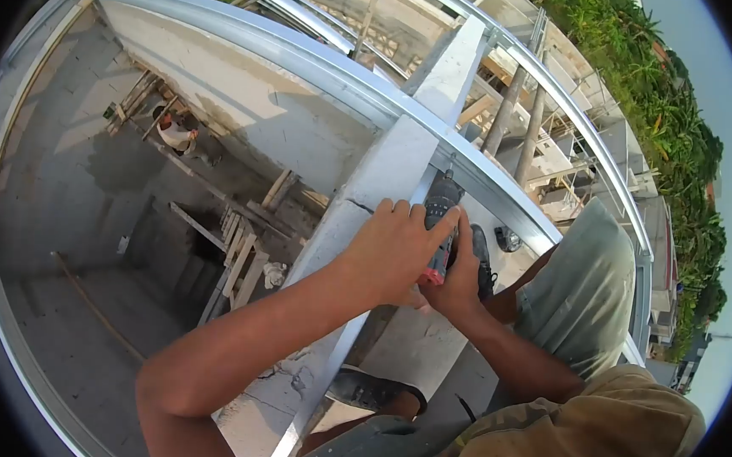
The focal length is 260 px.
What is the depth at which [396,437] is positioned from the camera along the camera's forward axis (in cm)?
26.5

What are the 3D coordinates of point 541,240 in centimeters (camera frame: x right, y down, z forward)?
(41.7, 3.3, 51.6)

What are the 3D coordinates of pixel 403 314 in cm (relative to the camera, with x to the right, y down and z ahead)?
(9.0, 20.9, 60.5)

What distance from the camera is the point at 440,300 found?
1.060 feet

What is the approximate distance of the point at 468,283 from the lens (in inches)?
12.15

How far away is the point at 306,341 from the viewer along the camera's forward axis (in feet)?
0.643

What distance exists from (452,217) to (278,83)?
74.6cm

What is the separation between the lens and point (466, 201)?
26.38 inches

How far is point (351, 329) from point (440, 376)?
0.451m

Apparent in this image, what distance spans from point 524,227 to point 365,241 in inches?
17.49

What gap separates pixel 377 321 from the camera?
0.638 meters

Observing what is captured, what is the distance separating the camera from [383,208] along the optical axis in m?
0.289

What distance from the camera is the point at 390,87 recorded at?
384mm

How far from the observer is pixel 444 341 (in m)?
0.632

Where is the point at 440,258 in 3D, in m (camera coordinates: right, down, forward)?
(0.088, 0.036, 0.302)

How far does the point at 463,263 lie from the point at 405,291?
0.346 ft

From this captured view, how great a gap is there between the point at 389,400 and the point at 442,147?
0.541m

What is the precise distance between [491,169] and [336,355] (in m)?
0.392
